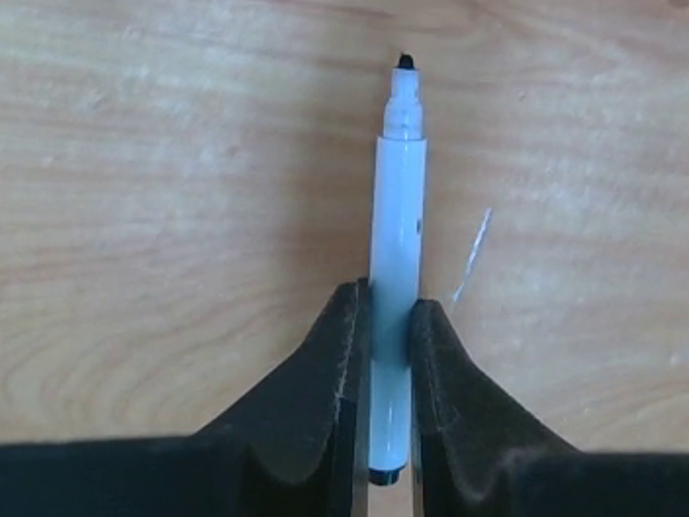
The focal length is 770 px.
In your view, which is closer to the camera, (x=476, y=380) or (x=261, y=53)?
(x=476, y=380)

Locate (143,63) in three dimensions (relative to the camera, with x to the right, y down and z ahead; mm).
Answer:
(-36, -36, 140)

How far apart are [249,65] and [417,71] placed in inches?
1.22

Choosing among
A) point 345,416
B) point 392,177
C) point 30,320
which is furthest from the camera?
point 30,320

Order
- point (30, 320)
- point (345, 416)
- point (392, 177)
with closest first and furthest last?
1. point (345, 416)
2. point (392, 177)
3. point (30, 320)

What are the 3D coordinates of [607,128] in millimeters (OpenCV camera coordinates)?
(51, -25, 143)

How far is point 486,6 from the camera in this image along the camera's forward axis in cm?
13.6

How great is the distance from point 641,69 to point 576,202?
0.03 m

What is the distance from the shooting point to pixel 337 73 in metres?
0.14

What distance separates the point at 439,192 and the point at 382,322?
2.8 centimetres

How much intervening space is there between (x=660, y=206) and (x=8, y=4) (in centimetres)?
12.8

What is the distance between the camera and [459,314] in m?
0.16

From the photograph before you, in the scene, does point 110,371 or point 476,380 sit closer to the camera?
point 476,380

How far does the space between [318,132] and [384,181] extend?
0.02 metres

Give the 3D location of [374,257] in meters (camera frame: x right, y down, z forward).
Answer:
(0.006, 0.000, 0.141)

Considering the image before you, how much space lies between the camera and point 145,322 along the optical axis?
158mm

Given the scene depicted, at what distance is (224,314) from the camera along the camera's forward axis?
0.16m

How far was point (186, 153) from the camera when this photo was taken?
0.15m

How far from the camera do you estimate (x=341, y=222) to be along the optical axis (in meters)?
0.15

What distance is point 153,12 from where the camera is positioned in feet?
0.45

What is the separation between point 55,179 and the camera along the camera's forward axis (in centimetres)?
14.8

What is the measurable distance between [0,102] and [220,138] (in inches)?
1.59

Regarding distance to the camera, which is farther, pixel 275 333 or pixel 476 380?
pixel 275 333
